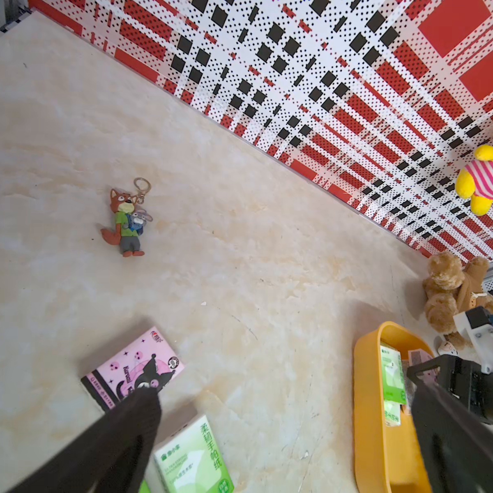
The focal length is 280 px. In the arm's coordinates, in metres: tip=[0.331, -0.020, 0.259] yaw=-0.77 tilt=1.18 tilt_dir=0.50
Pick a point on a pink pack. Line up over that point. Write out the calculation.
Pink pack: pixel (134, 370)
Spot straight below the gripper: (131, 431)
Offset right in the picture ≈ -0.016 m
Offset up in the picture ≈ 0.044 m
Picture right, in the arm's axes = (cos(yaw), sin(yaw)) = (cos(-0.77), sin(-0.77)) = (0.718, -0.696)
Picture up, in the arm's axes = (-sin(yaw), cos(yaw)) = (0.696, 0.718)
Move = offset right × picture right + offset up × picture up = -0.016 × (0.718, -0.696) + 0.044 × (0.696, 0.718) = (0.019, 0.043) m
Goal = tip + move = (0.331, -0.020) + (0.019, 0.043) = (0.350, 0.023) m
Length of the move = √(0.019² + 0.043²) = 0.047 m
Lined up before moving (within 0.02 m)? 0.047 ≥ 0.02, so no
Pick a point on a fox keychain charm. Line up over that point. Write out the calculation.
Fox keychain charm: pixel (125, 221)
Spot straight below the gripper: (131, 431)
Offset right in the picture ≈ -0.066 m
Offset up in the picture ≈ 0.191 m
Picture right, in the arm's axes = (cos(yaw), sin(yaw)) = (cos(-0.77), sin(-0.77)) = (0.718, -0.696)
Picture up, in the arm's axes = (-sin(yaw), cos(yaw)) = (0.696, 0.718)
Move = offset right × picture right + offset up × picture up = -0.066 × (0.718, -0.696) + 0.191 × (0.696, 0.718) = (0.086, 0.183) m
Goal = tip + move = (0.331, -0.020) + (0.086, 0.183) = (0.417, 0.163) m
Length of the move = √(0.086² + 0.183²) = 0.202 m
Lined up before moving (within 0.02 m)? 0.202 ≥ 0.02, so no
